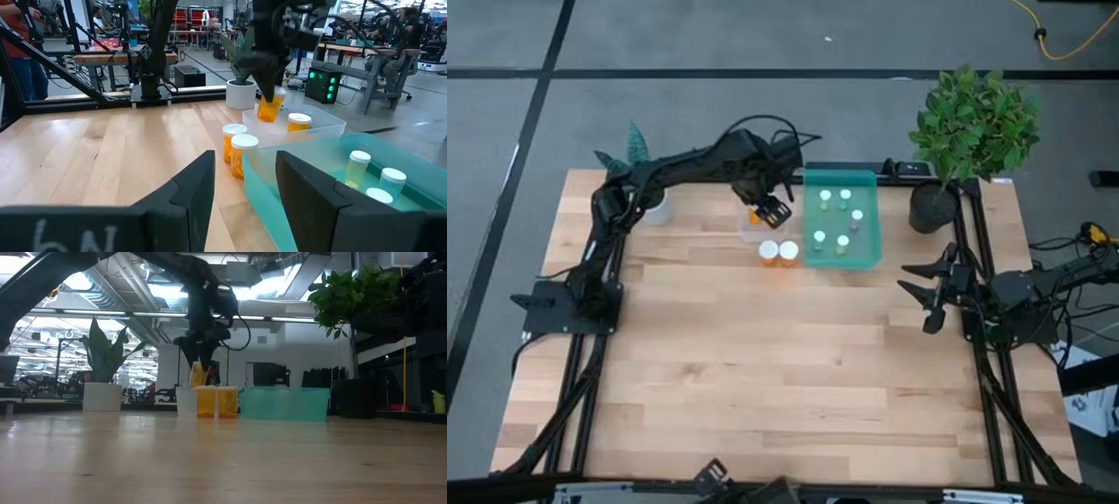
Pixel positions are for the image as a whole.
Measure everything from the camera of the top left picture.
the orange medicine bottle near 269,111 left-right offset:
right 0.078 m
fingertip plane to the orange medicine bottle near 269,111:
0.329 m
